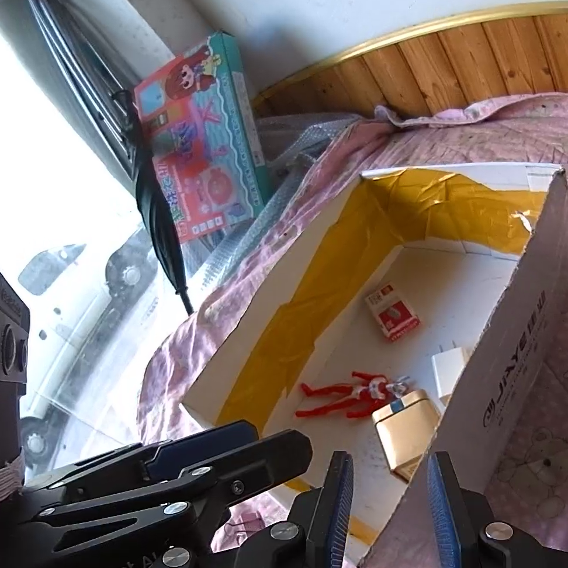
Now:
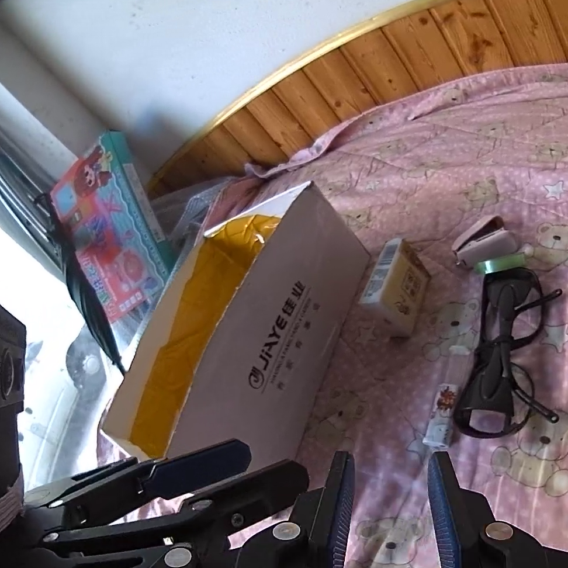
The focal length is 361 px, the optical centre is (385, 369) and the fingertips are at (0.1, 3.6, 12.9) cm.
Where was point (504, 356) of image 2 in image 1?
out of view
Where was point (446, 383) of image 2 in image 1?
out of view
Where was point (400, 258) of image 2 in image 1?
out of view
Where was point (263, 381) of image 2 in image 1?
[492, 417]
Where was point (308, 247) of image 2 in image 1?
[556, 249]
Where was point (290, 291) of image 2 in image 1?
[536, 302]
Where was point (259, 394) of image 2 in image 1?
[485, 432]
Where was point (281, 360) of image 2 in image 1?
[510, 390]
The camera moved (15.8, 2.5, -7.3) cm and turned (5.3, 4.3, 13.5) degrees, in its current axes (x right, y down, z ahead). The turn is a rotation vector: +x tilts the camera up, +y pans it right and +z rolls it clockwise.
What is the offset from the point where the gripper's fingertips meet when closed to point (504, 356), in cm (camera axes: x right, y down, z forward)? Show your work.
Match in image 1: out of view, so can't triangulate
Depth by eye ≈ 23.9 cm
Right of the camera ≈ 8.2 cm
Down from the camera ≈ -0.9 cm
Offset = (right, down, depth) - fingertips = (8.2, -0.9, 23.9) - (0.1, 3.6, 12.9) = (8.1, -4.5, 11.0) cm
Between the fingers? no
